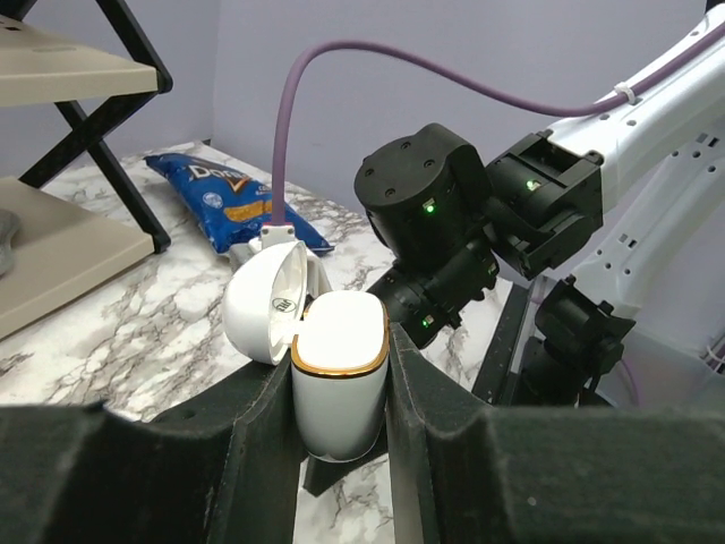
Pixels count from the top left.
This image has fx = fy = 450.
### Guess how far the spot at pixel <179, 57> is from the lens.
Roughly 0.816 m from the viewpoint.

### What depth would a depth sensor at the camera report for the spot at pixel <356, 312>?
That's 0.115 m.

### How far away does the spot at pixel <492, 296> sit from the point where this was shot?
Somewhere near 0.708 m.

### Along the viewing direction, how far away is the spot at pixel <145, 315>?
I'd say 0.483 m.

### Kindly provide the distance between the spot at pixel <356, 312> and the spot at pixel <179, 57>.
They're about 0.885 m apart.

### Depth reading at the spot at pixel <431, 286>?
Somewhere near 0.288 m.

### Which is nearer to the camera, would you say: the spot at pixel <448, 370> or the spot at pixel <180, 26>?
The closer one is the spot at pixel <448, 370>.

